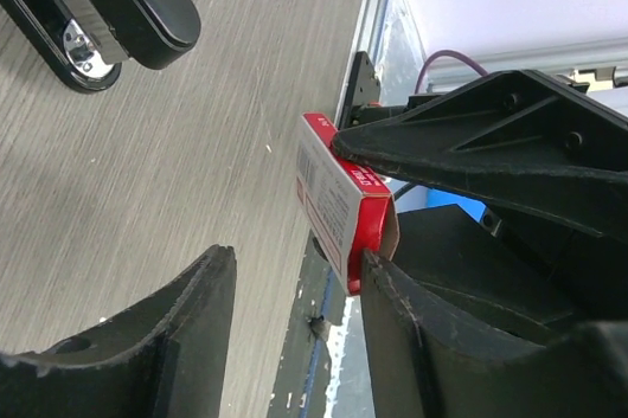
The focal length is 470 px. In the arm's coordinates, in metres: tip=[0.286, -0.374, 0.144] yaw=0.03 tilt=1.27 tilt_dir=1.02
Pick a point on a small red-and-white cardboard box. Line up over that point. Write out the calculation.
Small red-and-white cardboard box: at (347, 203)
Where the gripper would land: (50, 244)
Error right in the image: about 0.001 m
Error up in the image: about 0.016 m
Image right, in the arm's axes = (cos(yaw), sin(yaw)) = (cos(0.03), sin(0.03)) = (1.000, 0.030)
Image up, in the arm's axes = (-sin(yaw), cos(yaw)) = (-0.030, 1.000)
Move = error right * image right + error up * image up = 0.001 * (1.000, 0.030) + 0.016 * (-0.030, 1.000) = (0.001, 0.016) m
Goal = tip + move = (0.286, -0.374) + (0.001, 0.016) = (0.287, -0.358) m
Length of the move = sqrt(0.001^2 + 0.016^2) = 0.016 m
Lined up before moving (within 0.02 m)? 0.016 < 0.02, so yes
